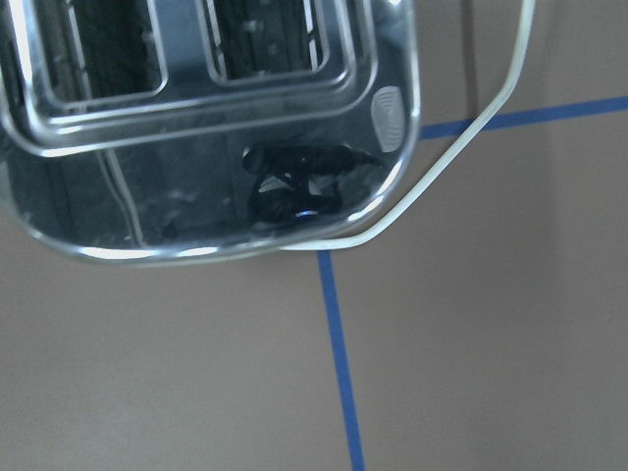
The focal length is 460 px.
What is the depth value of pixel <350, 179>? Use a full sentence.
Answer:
The scene depth at pixel <350, 179> is 15.3 centimeters.
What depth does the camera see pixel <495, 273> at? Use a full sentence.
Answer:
The camera is separated from pixel <495, 273> by 34.4 centimeters.
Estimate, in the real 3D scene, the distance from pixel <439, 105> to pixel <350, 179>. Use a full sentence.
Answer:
The straight-line distance between pixel <439, 105> and pixel <350, 179> is 20.8 centimeters.
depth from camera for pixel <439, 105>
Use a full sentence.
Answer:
The range from the camera to pixel <439, 105> is 32.9 centimeters.
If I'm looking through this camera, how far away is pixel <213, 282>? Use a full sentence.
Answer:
Pixel <213, 282> is at a depth of 34.1 centimeters.
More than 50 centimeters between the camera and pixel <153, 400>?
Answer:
no
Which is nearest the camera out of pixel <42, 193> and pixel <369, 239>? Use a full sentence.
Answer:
Comparing pixel <42, 193> with pixel <369, 239>, the nearer to the camera is pixel <42, 193>.
